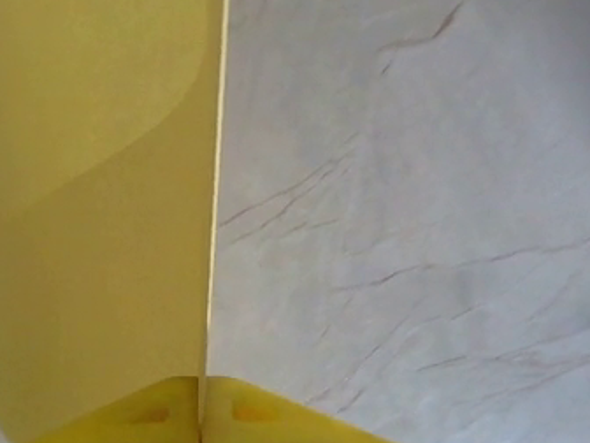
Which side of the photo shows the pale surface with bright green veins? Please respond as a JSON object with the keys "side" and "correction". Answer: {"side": "right", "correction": "The veins on the pale surface are brownish, not bright green."}
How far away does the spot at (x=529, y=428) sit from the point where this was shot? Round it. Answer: 0.20m, roughly.
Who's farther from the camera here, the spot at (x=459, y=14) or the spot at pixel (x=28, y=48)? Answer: It's the spot at (x=459, y=14).
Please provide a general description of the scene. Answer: A flat yellow surface with a thin, pale edge occupies the left side of the view, beside a pale grey surface with a marble-like pattern. Two yellow gripper fingers are visible at the bottom, meeting near the yellow surface's edge.
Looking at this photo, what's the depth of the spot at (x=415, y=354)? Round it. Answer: 0.17m from the camera.
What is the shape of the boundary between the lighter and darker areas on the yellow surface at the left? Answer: A smooth, curved line.
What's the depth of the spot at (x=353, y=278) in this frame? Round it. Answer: About 0.15m.
